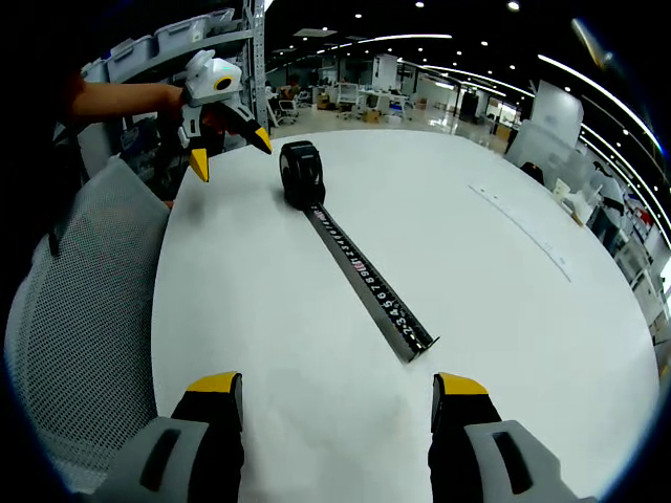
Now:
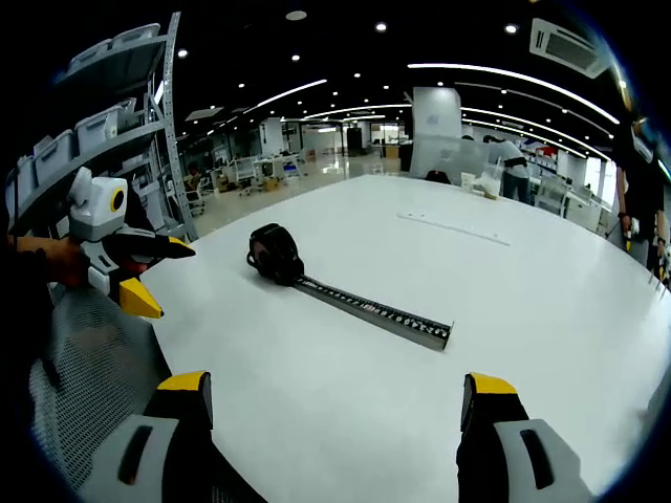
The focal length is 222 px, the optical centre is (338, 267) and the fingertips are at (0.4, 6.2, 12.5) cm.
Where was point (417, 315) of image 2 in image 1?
[404, 304]
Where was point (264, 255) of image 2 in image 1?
[286, 171]
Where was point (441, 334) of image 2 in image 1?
[416, 344]
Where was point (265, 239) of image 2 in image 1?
[290, 154]
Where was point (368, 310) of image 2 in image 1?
[356, 268]
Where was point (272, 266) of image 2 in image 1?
[288, 184]
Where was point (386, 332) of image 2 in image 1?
[360, 304]
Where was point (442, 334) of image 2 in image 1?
[417, 344]
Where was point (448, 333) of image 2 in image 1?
[424, 347]
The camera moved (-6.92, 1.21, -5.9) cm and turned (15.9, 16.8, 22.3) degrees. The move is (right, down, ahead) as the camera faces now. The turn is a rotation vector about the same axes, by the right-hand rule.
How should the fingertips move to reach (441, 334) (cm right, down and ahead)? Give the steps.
Same point in image 1: (416, 344)
Lens distortion: too large to triangulate
Estimated depth: about 21.5 cm
Right of the camera: about 11.2 cm
Down from the camera: about 7.3 cm
From the fingertips = (right, down, depth) - fingertips = (11.2, 7.3, 21.5) - (0.4, 6.2, 12.5) = (10.8, 1.1, 9.0) cm
Between the fingers? no
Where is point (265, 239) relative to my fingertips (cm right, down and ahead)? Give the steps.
Same point in image 1: (290, 154)
Lens distortion: too large to triangulate
Estimated depth: about 31.0 cm
Right of the camera: about -10.6 cm
Down from the camera: about -4.1 cm
From the fingertips = (right, down, depth) - fingertips = (-10.6, -4.1, 31.0) - (0.4, 6.2, 12.5) = (-11.0, -10.3, 18.5) cm
Between the fingers? no
